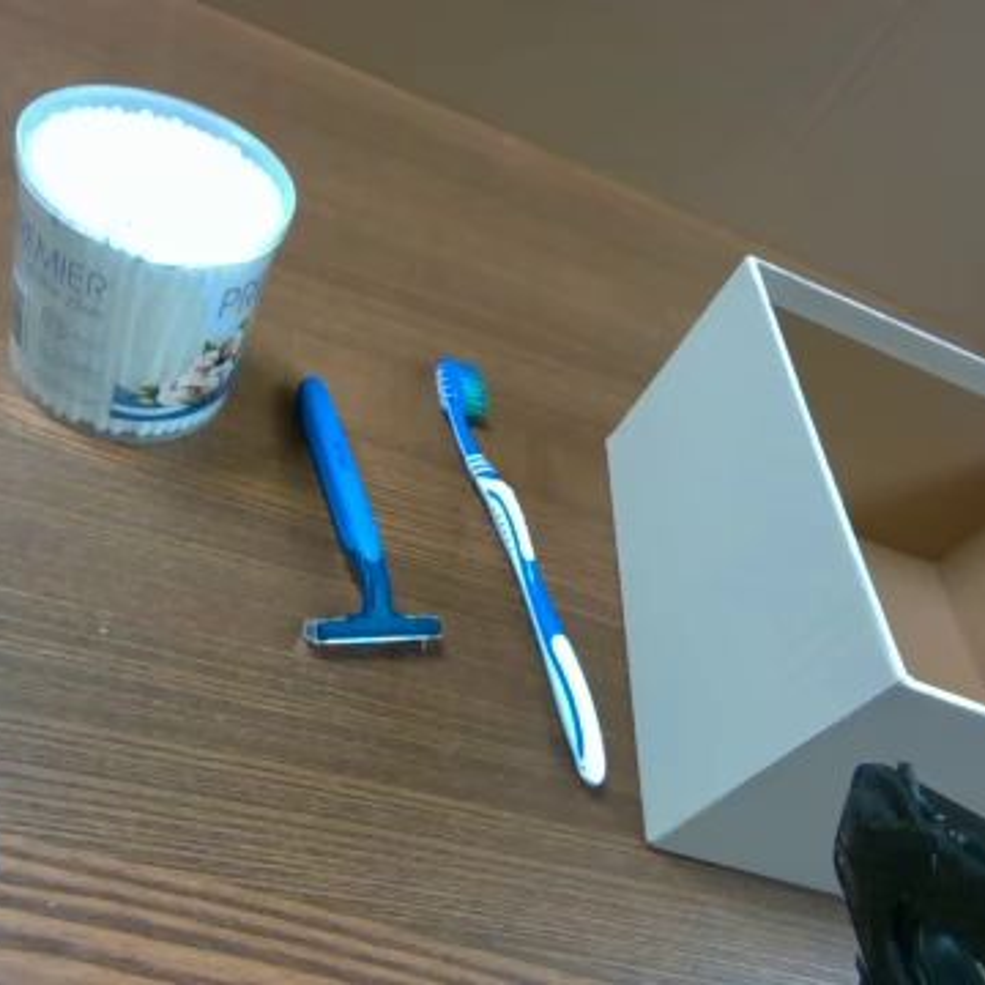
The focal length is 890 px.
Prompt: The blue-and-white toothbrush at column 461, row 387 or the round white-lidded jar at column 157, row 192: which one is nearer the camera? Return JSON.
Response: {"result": "round white-lidded jar"}

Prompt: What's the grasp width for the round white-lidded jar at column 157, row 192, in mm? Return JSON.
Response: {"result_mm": 72}

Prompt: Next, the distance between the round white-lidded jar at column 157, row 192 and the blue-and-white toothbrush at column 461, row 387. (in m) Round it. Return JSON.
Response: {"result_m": 0.15}

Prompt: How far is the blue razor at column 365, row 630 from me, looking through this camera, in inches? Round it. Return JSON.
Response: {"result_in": 11}

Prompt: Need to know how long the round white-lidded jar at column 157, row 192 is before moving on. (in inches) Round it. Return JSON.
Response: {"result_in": 4}

